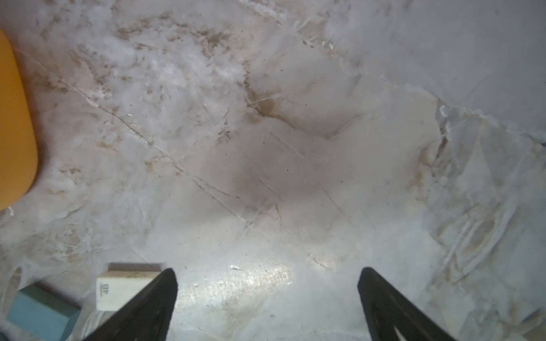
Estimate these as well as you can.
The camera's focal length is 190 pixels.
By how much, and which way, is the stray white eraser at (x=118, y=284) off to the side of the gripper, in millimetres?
left: 111 millimetres
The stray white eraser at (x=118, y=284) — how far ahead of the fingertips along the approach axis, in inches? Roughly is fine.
1 inch
